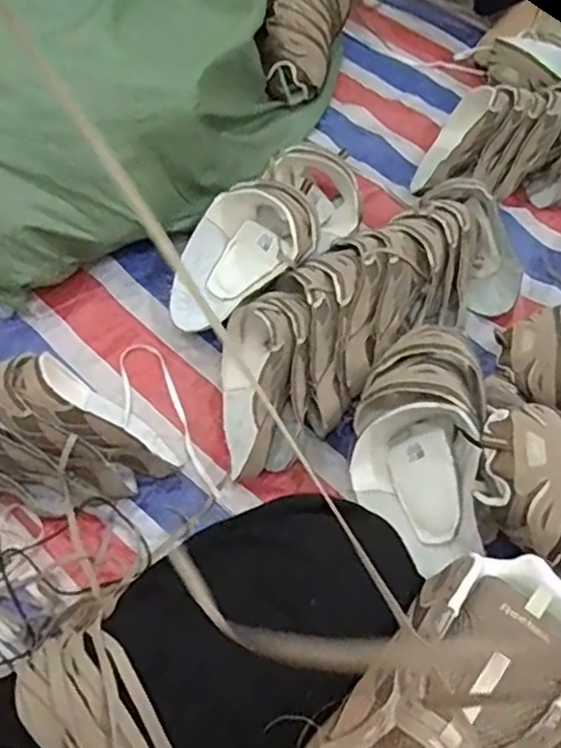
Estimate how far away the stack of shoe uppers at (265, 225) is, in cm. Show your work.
Endpoints: (168, 306), (356, 179)
Physical size ≈ 34.4 cm
Size in pixels = sqrt((356 - 168)^2 + (306 - 179)^2) = 227 px
Focal length ≈ 650 px
Distance from the camera = focal length * physical size / size in pixels = 650 * 34.4 / 227 = 98.5 cm
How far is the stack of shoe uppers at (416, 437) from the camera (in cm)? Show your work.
Endpoints: (428, 325), (425, 579)
Physical size ≈ 30.9 cm
Size in pixels = sqrt((428 - 425)^2 + (579 - 325)^2) = 254 px
Distance from the camera = focal length * physical size / size in pixels = 650 * 30.9 / 254 = 79.1 cm
